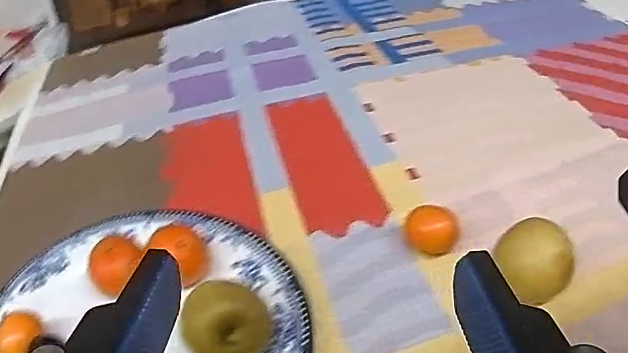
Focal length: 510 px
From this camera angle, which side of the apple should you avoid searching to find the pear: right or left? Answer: left
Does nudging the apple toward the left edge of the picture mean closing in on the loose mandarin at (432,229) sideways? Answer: no
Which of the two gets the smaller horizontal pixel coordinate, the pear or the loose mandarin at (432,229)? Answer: the loose mandarin
